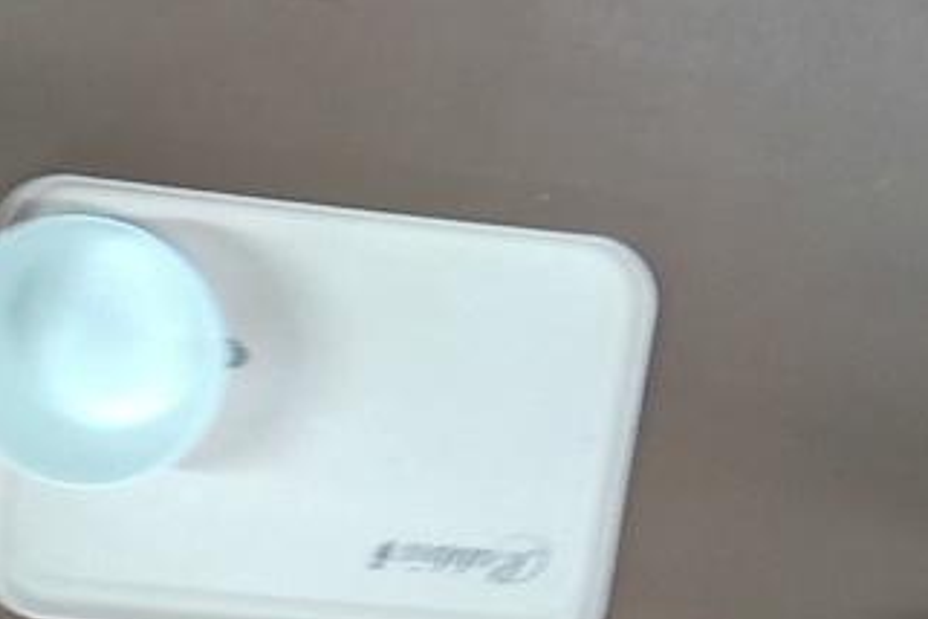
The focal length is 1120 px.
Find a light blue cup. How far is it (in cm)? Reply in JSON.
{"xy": [85, 348], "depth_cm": 51.0}
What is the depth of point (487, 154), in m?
0.521
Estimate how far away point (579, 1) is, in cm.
50.9
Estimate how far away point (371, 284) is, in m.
0.528
